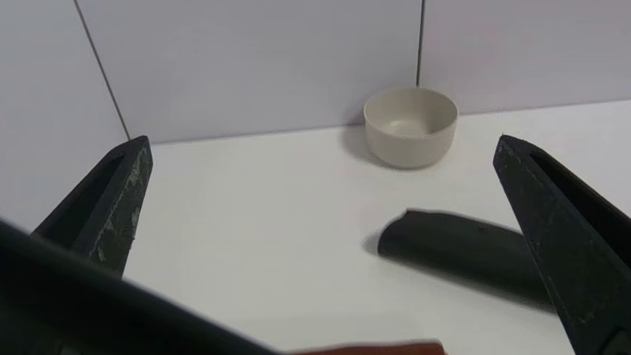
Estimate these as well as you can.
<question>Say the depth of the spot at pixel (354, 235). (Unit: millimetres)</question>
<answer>Approximately 506 mm.</answer>
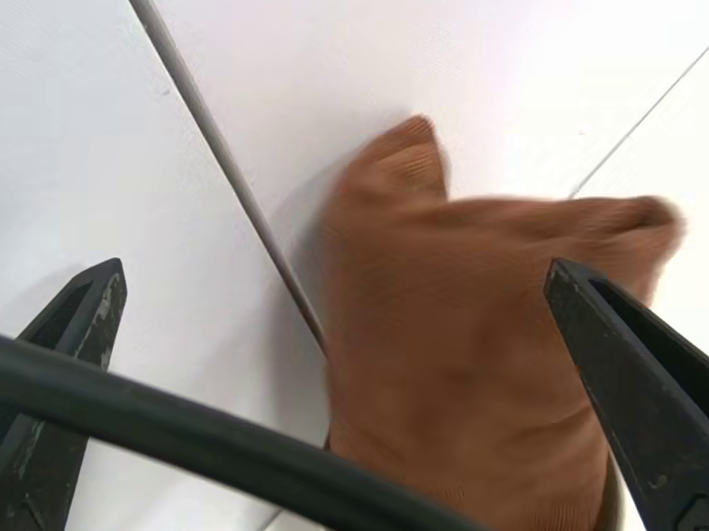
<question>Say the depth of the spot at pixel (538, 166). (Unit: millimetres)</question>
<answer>Approximately 300 mm.</answer>
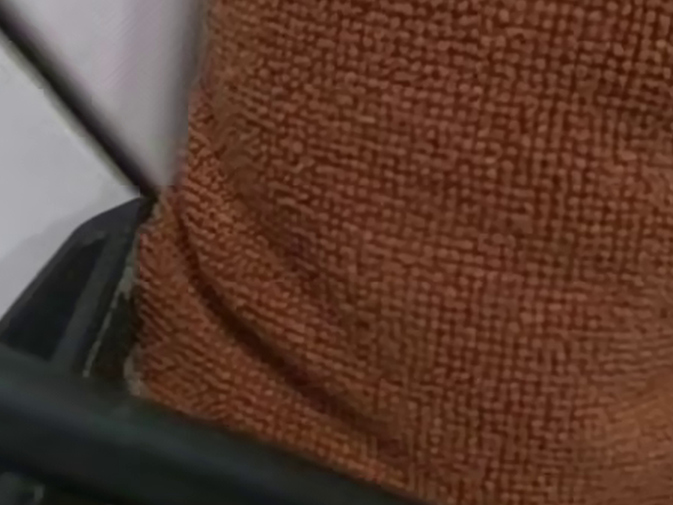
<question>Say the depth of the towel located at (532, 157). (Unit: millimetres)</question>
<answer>Approximately 92 mm.</answer>
